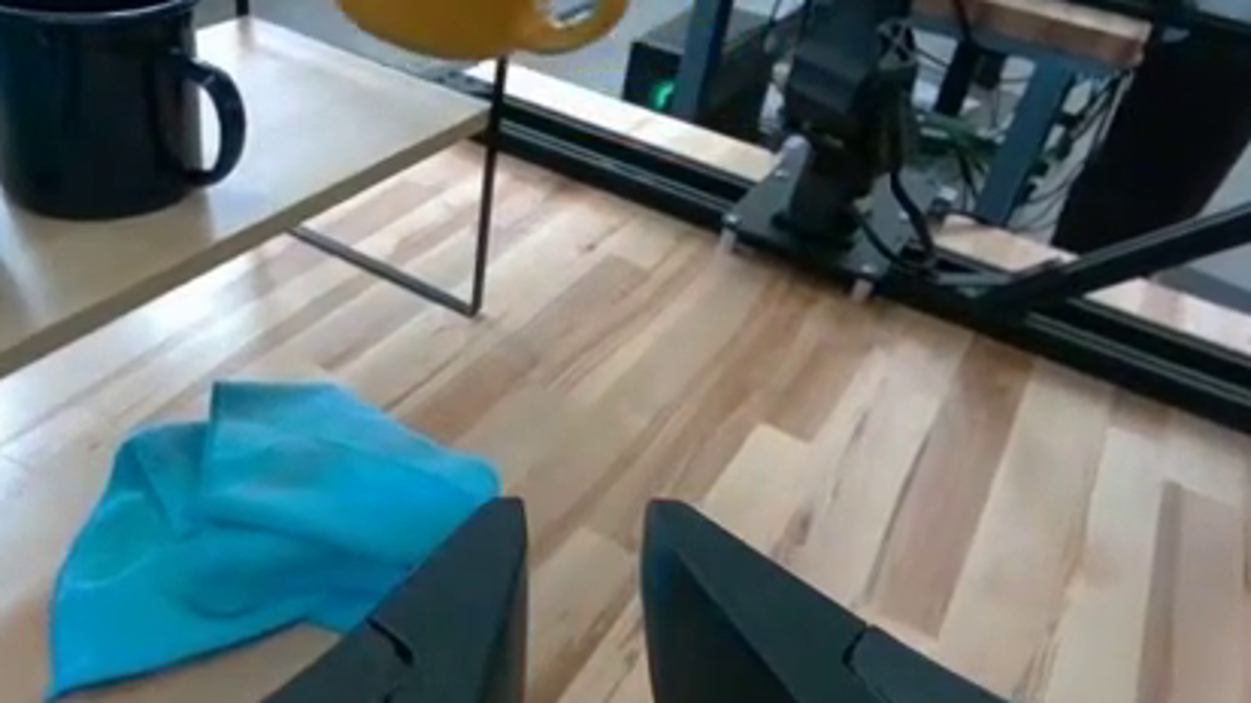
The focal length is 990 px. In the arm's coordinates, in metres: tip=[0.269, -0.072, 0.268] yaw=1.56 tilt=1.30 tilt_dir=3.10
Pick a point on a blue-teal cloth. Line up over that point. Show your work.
Blue-teal cloth: at (277, 507)
Spot straight below the gripper: below the image
Offset right in the image ≈ -0.088 m
Offset up in the image ≈ 0.240 m
Image right, in the arm's axes = (cos(yaw), sin(yaw)) = (cos(1.56), sin(1.56)) = (0.011, 1.000)
Image up, in the arm's axes = (-sin(yaw), cos(yaw)) = (-1.000, 0.011)
Move = offset right × image right + offset up × image up = -0.088 × (0.011, 1.000) + 0.240 × (-1.000, 0.011) = (-0.241, -0.085) m
New position = tip + move = (0.269, -0.072) + (-0.241, -0.085) = (0.028, -0.157) m
Distance to move = √((-0.241)² + (-0.085)²) = 0.256 m
Lined up already (within 0.02 m)? 0.256 ≥ 0.02, so no
